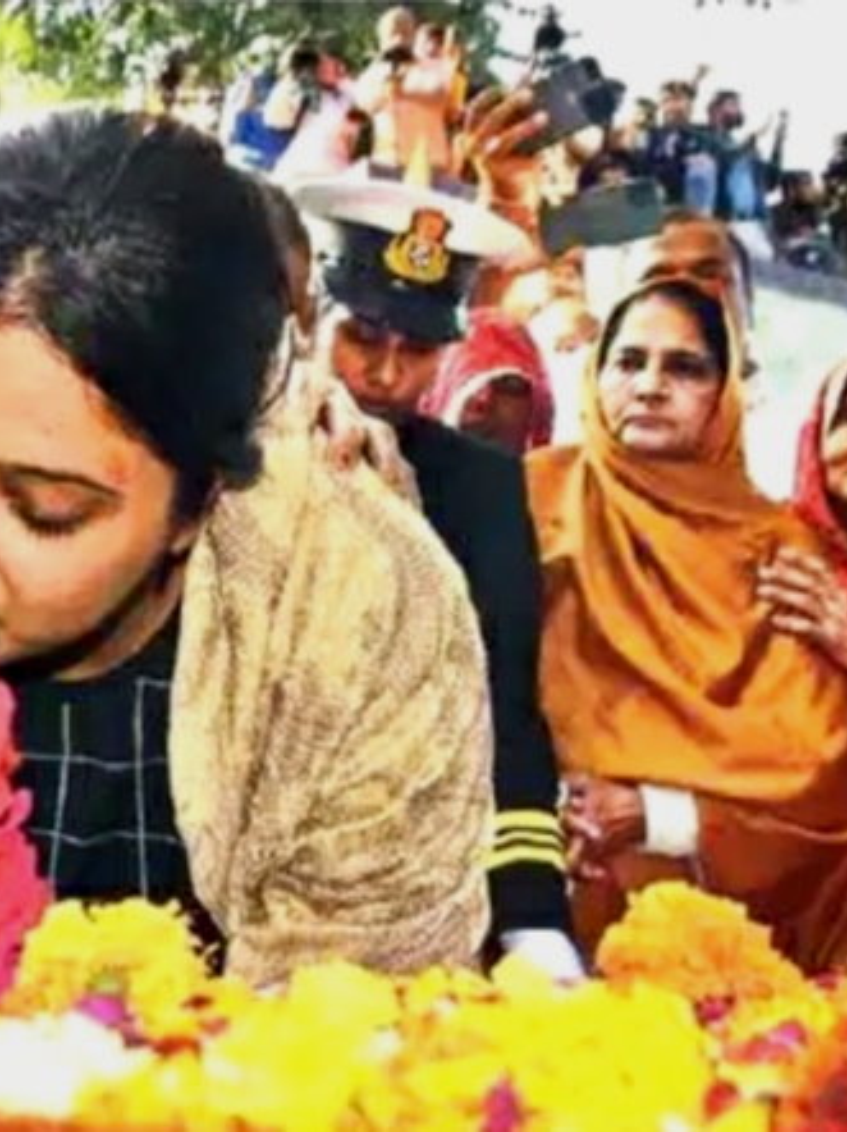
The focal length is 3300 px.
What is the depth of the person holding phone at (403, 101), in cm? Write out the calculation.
Opposite edges: (401, 5), (401, 174)
Physical span parallel to the image plane ≈ 41.2 cm
Span in the image = 174 - 5 = 169 px
Depth = focal length · physical span / span in the image = 3300 · 41.2 / 169 = 804.5 cm
